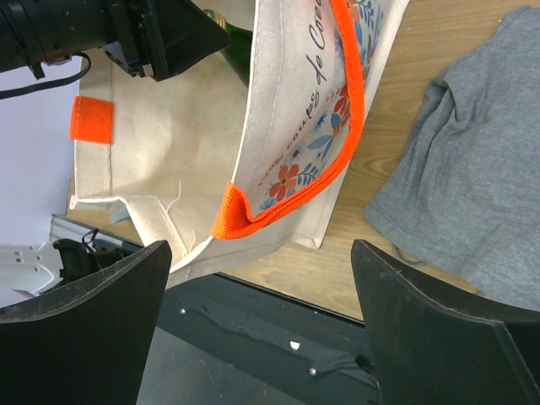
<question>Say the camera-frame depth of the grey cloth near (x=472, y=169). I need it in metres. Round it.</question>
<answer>0.31 m.</answer>
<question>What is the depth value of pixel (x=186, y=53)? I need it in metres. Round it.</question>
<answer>0.28 m.</answer>
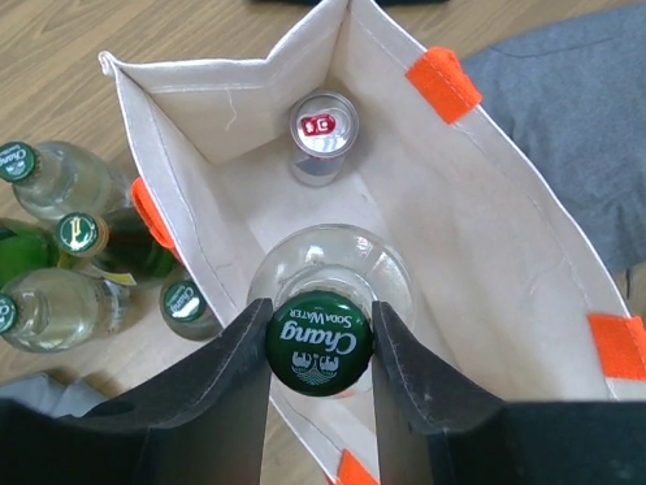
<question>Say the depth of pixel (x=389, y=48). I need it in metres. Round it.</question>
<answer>0.28 m.</answer>
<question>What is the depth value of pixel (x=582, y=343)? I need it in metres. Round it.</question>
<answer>0.30 m.</answer>
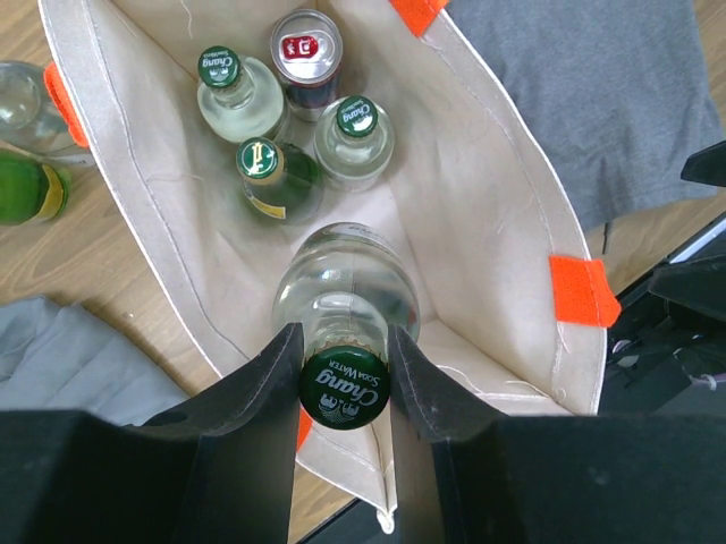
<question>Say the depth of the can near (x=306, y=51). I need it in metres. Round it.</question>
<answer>0.32 m.</answer>
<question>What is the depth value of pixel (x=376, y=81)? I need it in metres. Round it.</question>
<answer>0.37 m.</answer>
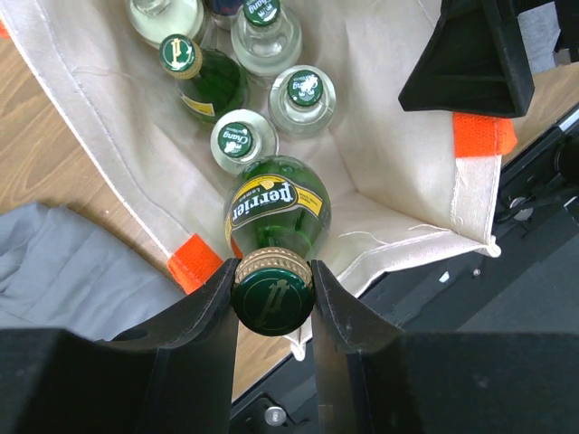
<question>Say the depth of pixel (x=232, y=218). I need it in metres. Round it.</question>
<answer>0.18 m.</answer>
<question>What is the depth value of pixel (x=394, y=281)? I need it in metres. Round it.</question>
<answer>0.47 m.</answer>
